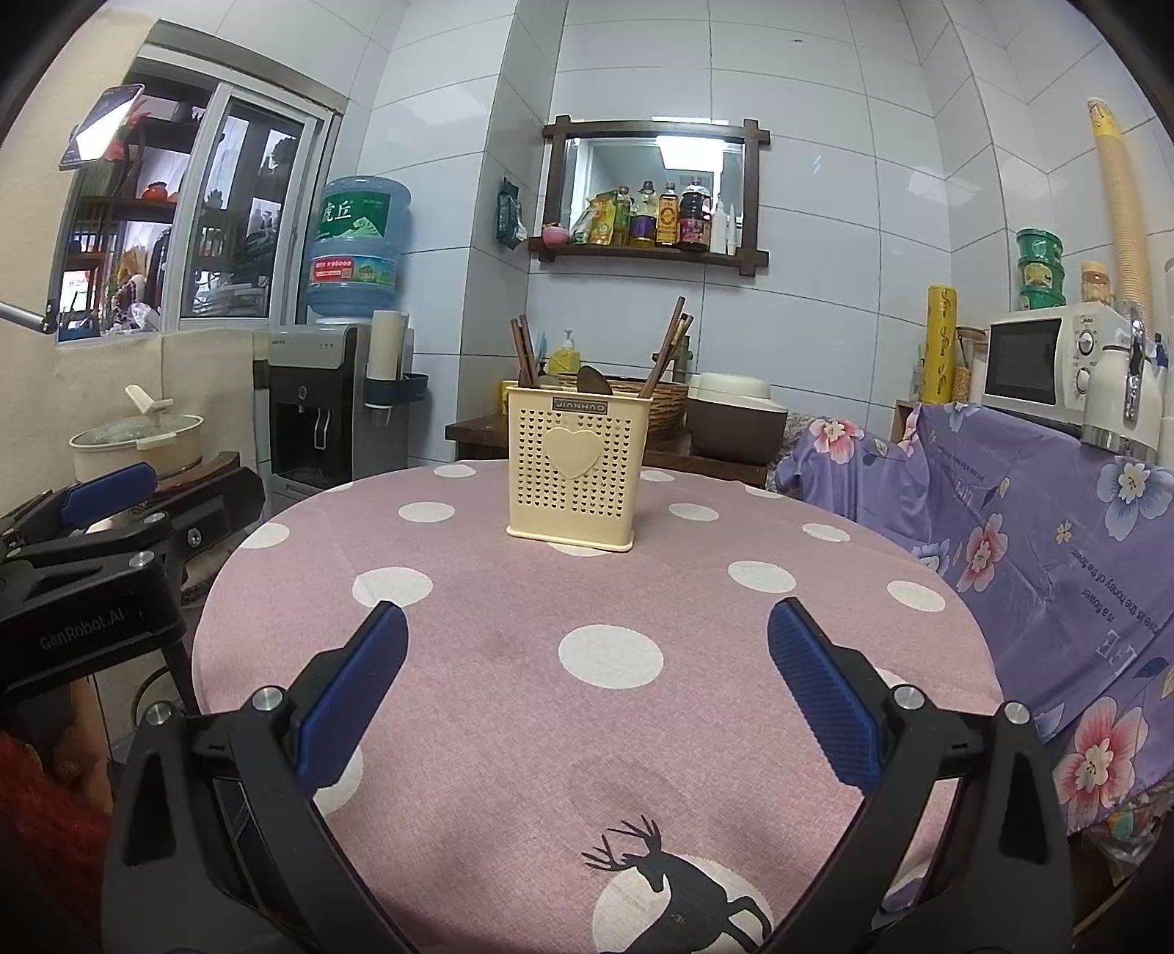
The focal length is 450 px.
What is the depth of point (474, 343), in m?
1.198
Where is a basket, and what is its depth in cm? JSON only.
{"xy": [572, 481], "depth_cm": 44.5}
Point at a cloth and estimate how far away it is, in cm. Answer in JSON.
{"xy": [572, 693], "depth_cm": 24.1}
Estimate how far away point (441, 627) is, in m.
0.292
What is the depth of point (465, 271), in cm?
108.4
